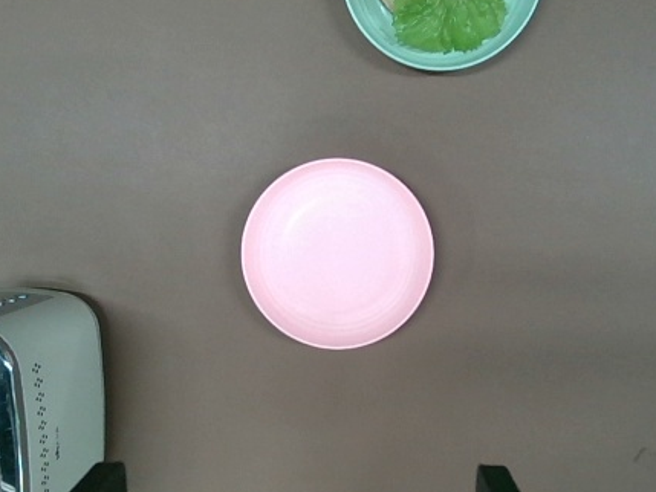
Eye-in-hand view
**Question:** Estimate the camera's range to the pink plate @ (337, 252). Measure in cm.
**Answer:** About 63.4 cm.

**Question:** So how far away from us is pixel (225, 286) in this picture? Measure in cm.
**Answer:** About 65.0 cm.

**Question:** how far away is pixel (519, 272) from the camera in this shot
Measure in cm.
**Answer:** About 63.1 cm.

